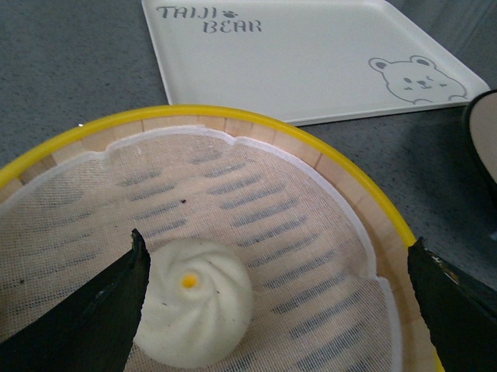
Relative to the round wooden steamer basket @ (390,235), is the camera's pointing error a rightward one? no
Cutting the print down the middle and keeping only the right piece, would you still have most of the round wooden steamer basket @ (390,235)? yes
